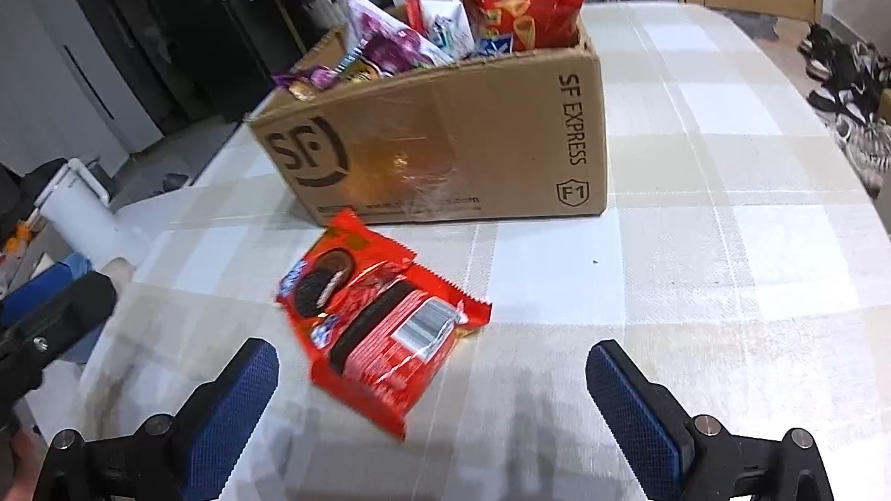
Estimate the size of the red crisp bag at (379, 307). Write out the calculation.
Real size ~ 9.3 cm
Edges: (324, 389), (413, 259)
Apparent size = sqrt((413 - 324)**2 + (389 - 259)**2) = 158 px
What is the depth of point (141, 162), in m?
2.803
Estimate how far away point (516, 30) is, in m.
0.168
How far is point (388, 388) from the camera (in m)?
0.182
